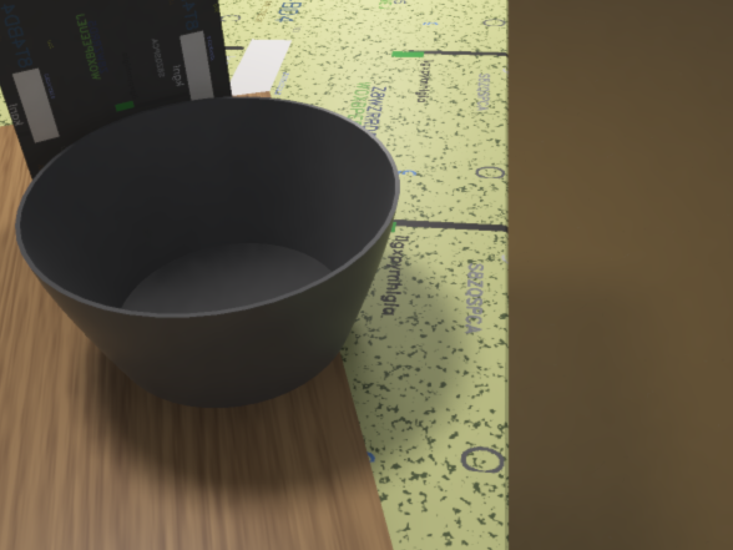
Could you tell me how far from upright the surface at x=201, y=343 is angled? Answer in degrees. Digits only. 15
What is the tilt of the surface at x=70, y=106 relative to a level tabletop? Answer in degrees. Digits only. 90
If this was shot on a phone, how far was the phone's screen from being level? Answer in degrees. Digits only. 50
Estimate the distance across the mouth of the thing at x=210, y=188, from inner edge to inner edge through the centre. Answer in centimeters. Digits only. 19.9
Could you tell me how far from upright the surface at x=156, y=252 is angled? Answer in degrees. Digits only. 20
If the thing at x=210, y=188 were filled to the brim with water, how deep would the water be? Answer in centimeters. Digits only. 9.3
